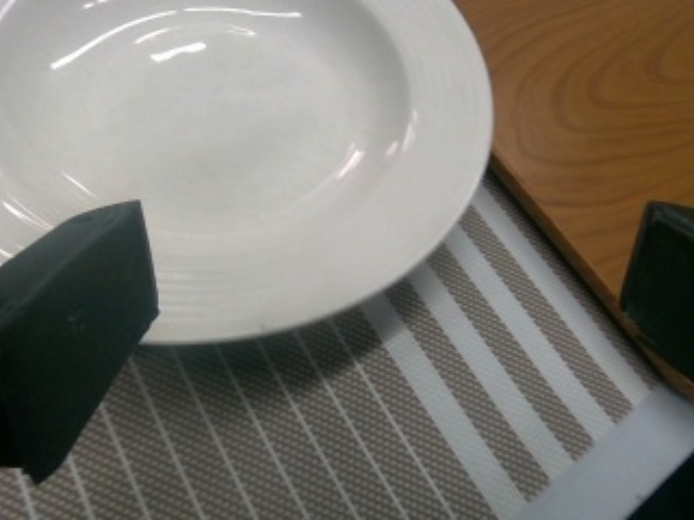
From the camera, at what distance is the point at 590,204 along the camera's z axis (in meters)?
0.201

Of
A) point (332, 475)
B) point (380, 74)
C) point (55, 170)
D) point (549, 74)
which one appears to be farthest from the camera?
point (549, 74)

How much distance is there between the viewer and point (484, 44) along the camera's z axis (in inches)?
9.35

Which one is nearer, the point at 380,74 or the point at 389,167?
the point at 389,167

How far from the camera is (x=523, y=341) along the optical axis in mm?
175

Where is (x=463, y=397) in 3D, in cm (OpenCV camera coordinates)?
(4.0, 4.8, 16.3)

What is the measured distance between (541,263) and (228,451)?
0.137 meters

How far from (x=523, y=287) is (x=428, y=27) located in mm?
115

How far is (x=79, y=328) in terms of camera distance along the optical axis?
68 mm

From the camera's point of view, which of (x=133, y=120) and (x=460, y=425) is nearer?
(x=460, y=425)

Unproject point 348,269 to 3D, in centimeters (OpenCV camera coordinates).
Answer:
(0.0, 0.3, 14.3)

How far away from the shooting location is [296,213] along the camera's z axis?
0.574 ft

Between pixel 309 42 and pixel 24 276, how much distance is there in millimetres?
181

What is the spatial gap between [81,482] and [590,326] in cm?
18.3

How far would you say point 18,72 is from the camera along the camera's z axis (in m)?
0.175

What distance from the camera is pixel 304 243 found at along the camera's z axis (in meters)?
0.151

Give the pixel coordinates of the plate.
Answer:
[213, 139]

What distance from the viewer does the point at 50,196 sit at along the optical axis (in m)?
0.160
